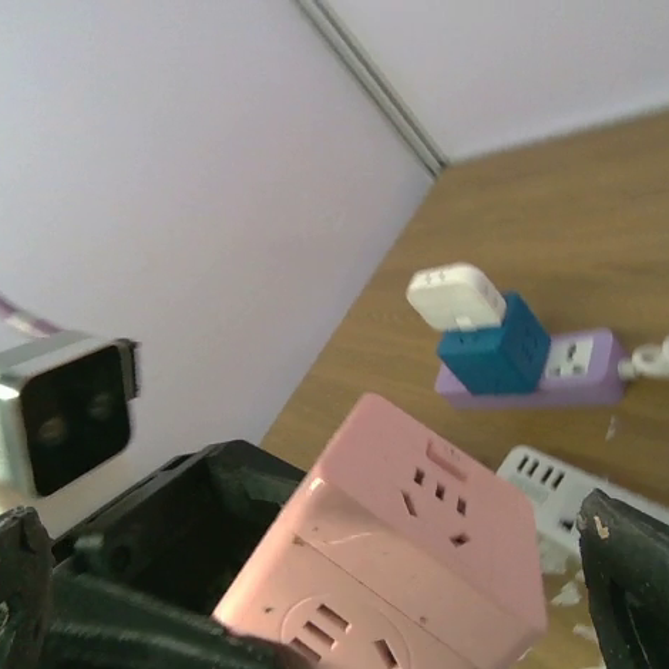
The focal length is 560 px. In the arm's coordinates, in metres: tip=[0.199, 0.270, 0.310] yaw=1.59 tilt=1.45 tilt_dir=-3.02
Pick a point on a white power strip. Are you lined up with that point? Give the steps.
White power strip: pixel (557, 487)
Going straight down, the gripper lands at: (478, 644)
Gap right in the image ≈ -0.020 m, after correcting for the viewing angle (in raw pixels, the point is right of the landing spot)
Gap up in the image ≈ 0.189 m
Image right, in the arm's axes = (cos(yaw), sin(yaw)) = (cos(1.59), sin(1.59)) = (-0.019, 1.000)
Image up, in the arm's axes = (-sin(yaw), cos(yaw)) = (-1.000, -0.019)
Move = gap right * image right + gap up * image up = -0.020 * (-0.019, 1.000) + 0.189 * (-1.000, -0.019) = (-0.189, -0.024) m
Target = tip + move = (0.199, 0.270) + (-0.189, -0.024) = (0.010, 0.246) m
Distance to move = sqrt((-0.189)^2 + (-0.024)^2) = 0.191 m
Lined up (within 0.02 m)? 0.191 >= 0.02, so no
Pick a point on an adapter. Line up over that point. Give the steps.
Adapter: pixel (500, 359)
Going straight down, the gripper lands at: (478, 644)
Gap right in the image ≈ -0.008 m, after correcting for the viewing angle (in raw pixels, the point is right of the landing spot)
Gap up in the image ≈ 0.273 m
Image right, in the arm's axes = (cos(yaw), sin(yaw)) = (cos(1.59), sin(1.59)) = (-0.019, 1.000)
Image up, in the arm's axes = (-sin(yaw), cos(yaw)) = (-1.000, -0.019)
Move = gap right * image right + gap up * image up = -0.008 * (-0.019, 1.000) + 0.273 * (-1.000, -0.019) = (-0.273, -0.013) m
Target = tip + move = (0.199, 0.270) + (-0.273, -0.013) = (-0.074, 0.257) m
Distance to move = sqrt((-0.273)^2 + (-0.013)^2) = 0.273 m
Lined up before the move (within 0.02 m)? 0.273 >= 0.02, so no
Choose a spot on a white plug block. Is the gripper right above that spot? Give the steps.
White plug block: pixel (456, 298)
Going straight down, the gripper lands at: (478, 644)
Gap right in the image ≈ -0.006 m
Gap up in the image ≈ 0.294 m
Image right, in the arm's axes = (cos(yaw), sin(yaw)) = (cos(1.59), sin(1.59)) = (-0.019, 1.000)
Image up, in the arm's axes = (-sin(yaw), cos(yaw)) = (-1.000, -0.019)
Move = gap right * image right + gap up * image up = -0.006 * (-0.019, 1.000) + 0.294 * (-1.000, -0.019) = (-0.294, -0.012) m
Target = tip + move = (0.199, 0.270) + (-0.294, -0.012) = (-0.095, 0.258) m
Distance to move = sqrt((-0.294)^2 + (-0.012)^2) = 0.294 m
Lined up (within 0.02 m)? 0.294 >= 0.02, so no
